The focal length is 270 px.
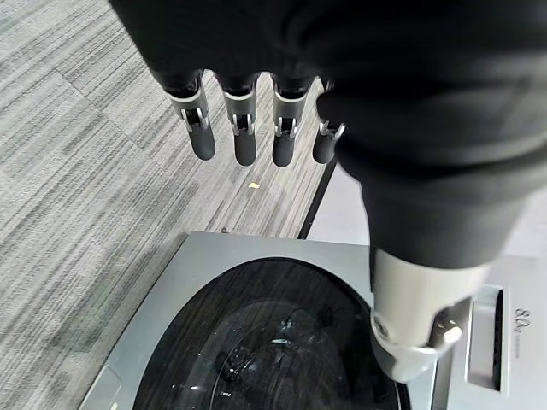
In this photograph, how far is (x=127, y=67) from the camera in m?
0.644

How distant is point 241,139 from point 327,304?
32.9cm

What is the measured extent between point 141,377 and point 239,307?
0.819ft

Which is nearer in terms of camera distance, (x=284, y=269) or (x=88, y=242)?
(x=284, y=269)

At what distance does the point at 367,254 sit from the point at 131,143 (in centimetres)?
61.0

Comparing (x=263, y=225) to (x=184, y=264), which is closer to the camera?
(x=184, y=264)

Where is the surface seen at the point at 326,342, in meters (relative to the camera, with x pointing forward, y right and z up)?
(0.390, 0.068, -0.182)

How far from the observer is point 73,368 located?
575 millimetres

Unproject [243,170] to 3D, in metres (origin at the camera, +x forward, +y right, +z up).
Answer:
(0.962, -0.135, 0.180)

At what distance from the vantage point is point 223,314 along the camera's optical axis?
505 mm

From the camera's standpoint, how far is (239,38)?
0.206 ft

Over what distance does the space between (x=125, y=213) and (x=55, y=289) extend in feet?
0.689

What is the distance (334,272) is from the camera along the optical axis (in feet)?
1.526

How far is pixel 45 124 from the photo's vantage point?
0.527 m

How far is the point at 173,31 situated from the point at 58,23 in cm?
73.0

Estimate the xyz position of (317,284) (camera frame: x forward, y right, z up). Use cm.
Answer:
(44.5, 6.3, -11.0)

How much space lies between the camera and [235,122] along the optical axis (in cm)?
15.5

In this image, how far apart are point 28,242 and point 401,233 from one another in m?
0.686

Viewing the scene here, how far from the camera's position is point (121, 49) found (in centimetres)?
63.3

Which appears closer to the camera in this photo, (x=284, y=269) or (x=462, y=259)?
(x=462, y=259)

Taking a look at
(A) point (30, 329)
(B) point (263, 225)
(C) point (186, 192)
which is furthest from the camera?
(B) point (263, 225)

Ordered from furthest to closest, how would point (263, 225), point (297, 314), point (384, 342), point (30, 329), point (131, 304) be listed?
point (263, 225) > point (131, 304) > point (30, 329) > point (297, 314) > point (384, 342)

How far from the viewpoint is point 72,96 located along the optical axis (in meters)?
0.559
